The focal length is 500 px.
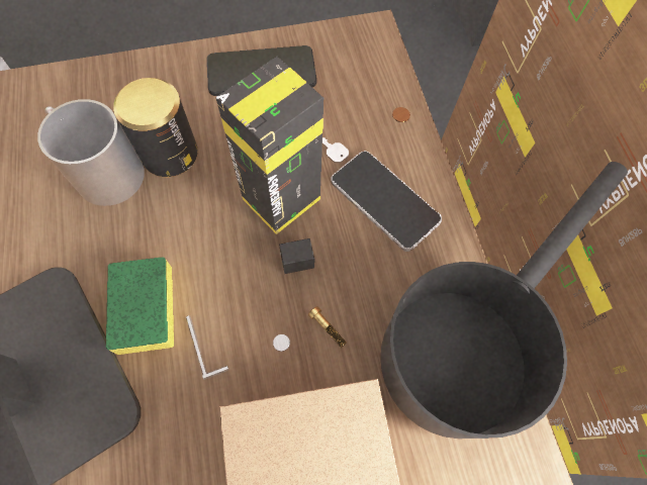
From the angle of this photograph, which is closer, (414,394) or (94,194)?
(414,394)

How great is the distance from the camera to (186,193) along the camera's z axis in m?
0.65

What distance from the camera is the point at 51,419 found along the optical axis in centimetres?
53.0

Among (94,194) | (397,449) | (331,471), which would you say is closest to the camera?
(331,471)

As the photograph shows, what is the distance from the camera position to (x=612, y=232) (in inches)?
26.62

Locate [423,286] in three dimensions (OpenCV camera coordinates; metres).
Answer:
(0.108, 0.048, 0.547)

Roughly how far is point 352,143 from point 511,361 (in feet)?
1.11

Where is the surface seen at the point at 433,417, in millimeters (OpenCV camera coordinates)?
(100, 159, 458)

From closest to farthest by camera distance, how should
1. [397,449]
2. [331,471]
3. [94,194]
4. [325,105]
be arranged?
[331,471] → [397,449] → [94,194] → [325,105]

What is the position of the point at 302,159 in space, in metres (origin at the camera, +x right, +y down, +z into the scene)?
(-0.022, -0.087, 0.528)

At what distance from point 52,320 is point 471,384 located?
477 mm

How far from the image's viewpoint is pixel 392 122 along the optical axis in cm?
70.0

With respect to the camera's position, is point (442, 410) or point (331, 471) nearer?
point (331, 471)

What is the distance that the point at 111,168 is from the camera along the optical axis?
58.2 centimetres

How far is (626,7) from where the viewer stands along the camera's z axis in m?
0.58

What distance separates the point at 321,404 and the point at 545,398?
0.22 meters

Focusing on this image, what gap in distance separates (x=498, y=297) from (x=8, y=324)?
0.55 meters

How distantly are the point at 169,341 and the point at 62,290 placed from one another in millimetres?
148

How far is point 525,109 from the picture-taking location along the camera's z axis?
822 millimetres

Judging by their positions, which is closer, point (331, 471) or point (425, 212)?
point (331, 471)

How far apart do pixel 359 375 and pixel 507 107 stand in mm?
565

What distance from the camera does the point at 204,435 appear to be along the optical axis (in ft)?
1.76

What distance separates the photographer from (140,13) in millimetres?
1983
